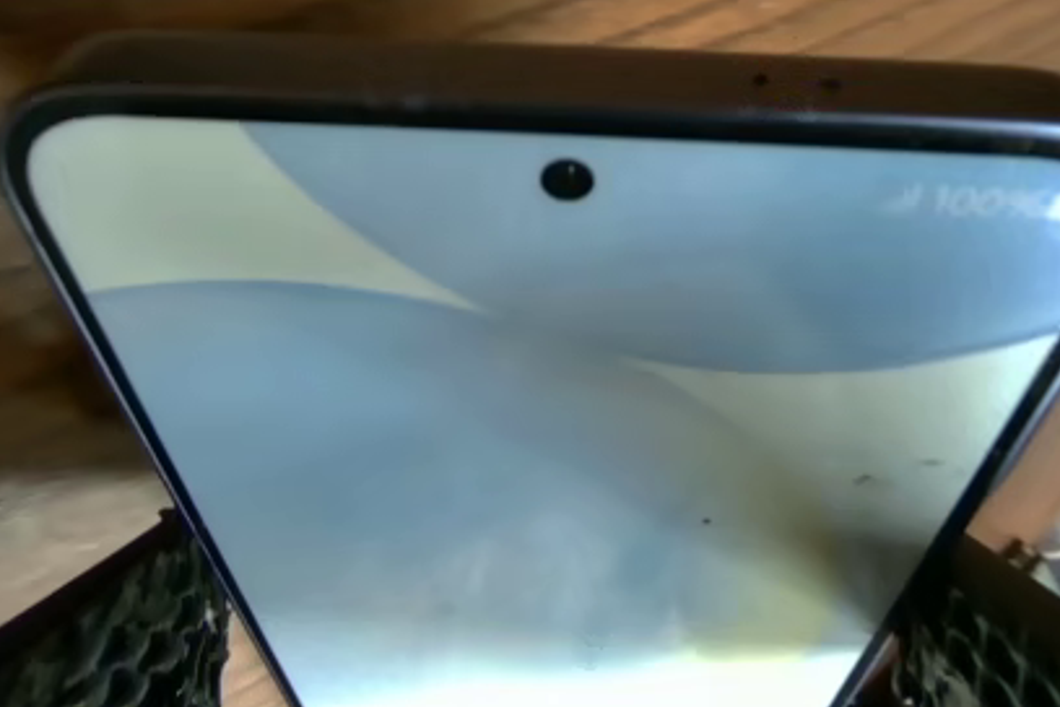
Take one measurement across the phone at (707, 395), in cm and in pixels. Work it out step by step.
True size ≈ 7.6 cm
Opposite edges: (104, 373), (1041, 408)
Size in pixels = √((1041 - 104)² + (408 - 373)²) = 938 px
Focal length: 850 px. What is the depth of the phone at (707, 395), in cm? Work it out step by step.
Depth = focal length × true size / size in pixels = 850 × 7.6 / 938 = 6.9 cm
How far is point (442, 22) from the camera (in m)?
0.096
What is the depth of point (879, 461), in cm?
7.3
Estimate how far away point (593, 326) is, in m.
0.064
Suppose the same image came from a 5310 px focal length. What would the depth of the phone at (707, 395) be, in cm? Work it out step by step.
Depth = focal length × true size / size in pixels = 5310 × 7.6 / 938 = 43.0 cm
